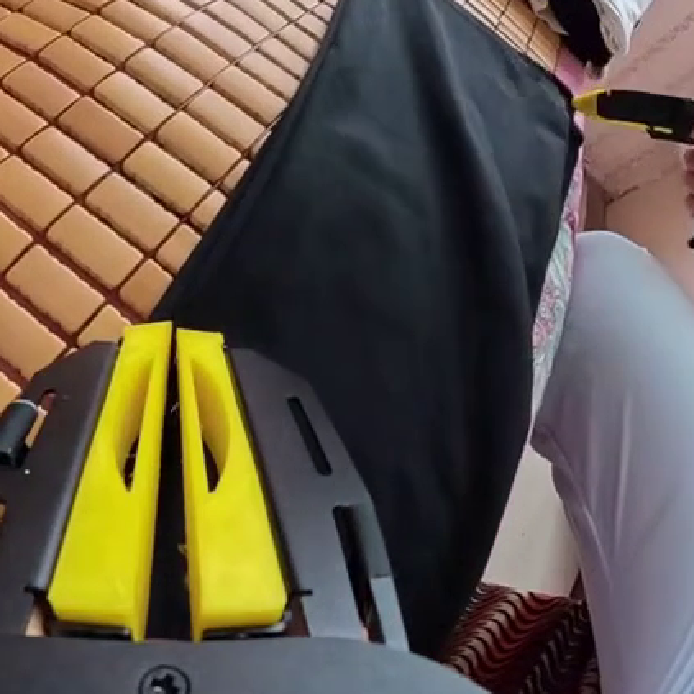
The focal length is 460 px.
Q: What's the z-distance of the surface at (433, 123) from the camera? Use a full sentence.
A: The depth of the surface at (433, 123) is 27.2cm.
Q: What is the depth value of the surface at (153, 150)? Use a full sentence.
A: Measured from the camera, the surface at (153, 150) is 18.0cm away.
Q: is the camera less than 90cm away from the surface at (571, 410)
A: Yes.
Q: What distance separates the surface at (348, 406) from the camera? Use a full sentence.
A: The camera sees the surface at (348, 406) at a depth of 19.3cm.
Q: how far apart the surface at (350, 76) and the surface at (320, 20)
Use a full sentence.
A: The vector from the surface at (350, 76) to the surface at (320, 20) has a length of 6.1cm.
